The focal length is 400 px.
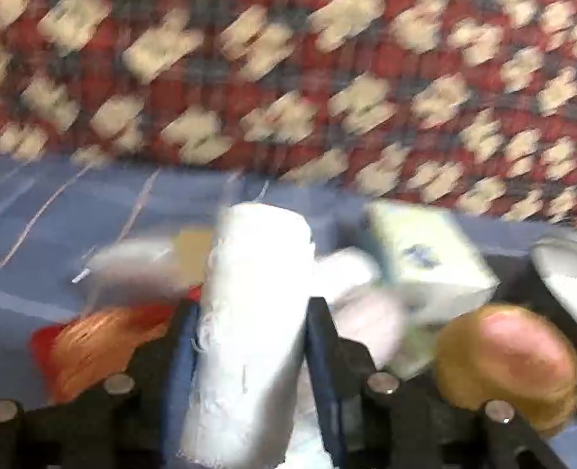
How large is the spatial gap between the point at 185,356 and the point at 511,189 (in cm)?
62.8

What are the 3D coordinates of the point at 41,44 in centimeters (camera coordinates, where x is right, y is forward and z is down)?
(-28.0, 34.6, -21.7)

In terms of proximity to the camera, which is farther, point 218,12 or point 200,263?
point 218,12

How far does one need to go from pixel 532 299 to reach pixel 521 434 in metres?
0.29

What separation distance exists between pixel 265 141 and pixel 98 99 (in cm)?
20.9

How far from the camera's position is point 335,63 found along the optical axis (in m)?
0.42

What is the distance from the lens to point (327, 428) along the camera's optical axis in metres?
0.08

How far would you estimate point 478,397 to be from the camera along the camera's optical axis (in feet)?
0.65

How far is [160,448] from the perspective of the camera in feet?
0.21

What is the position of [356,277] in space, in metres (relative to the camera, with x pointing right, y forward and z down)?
(0.050, 0.286, 0.032)

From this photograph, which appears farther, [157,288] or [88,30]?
[88,30]

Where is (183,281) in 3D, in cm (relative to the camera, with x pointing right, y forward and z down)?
(-5.9, 21.6, 2.7)

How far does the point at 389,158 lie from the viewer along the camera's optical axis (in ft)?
1.66

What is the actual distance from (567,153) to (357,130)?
40.7 cm

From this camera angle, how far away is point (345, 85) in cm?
43.5

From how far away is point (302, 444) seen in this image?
0.17 m

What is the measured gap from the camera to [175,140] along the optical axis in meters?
0.45

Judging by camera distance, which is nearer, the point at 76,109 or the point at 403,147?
the point at 76,109

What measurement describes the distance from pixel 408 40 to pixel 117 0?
335 millimetres

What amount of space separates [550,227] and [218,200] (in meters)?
0.58

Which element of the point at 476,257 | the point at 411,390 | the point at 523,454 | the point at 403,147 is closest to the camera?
the point at 523,454

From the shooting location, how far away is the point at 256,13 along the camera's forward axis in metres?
0.37

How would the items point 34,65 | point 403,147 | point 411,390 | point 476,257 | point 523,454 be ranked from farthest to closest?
point 403,147
point 34,65
point 476,257
point 411,390
point 523,454
